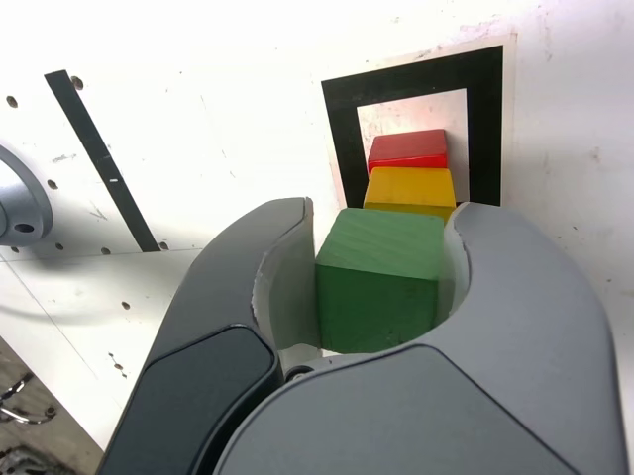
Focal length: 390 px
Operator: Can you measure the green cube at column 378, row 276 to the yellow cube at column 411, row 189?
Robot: 7.9 cm
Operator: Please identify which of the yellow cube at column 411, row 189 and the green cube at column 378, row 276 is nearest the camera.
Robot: the green cube
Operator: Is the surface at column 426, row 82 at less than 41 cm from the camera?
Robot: yes
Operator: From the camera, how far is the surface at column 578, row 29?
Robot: 18.5 cm
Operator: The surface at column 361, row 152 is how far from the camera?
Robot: 24.4 cm
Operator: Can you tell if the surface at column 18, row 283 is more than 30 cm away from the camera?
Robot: yes
